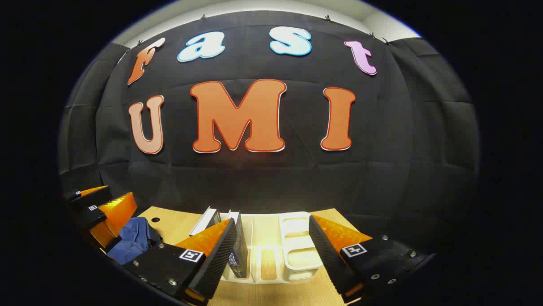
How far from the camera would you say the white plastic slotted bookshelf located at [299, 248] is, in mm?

293 mm

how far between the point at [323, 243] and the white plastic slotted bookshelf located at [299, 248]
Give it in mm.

282 mm

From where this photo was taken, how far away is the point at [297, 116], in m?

0.511 m

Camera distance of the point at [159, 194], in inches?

22.1 in

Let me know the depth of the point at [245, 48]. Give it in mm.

431 mm

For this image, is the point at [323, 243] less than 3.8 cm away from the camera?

No

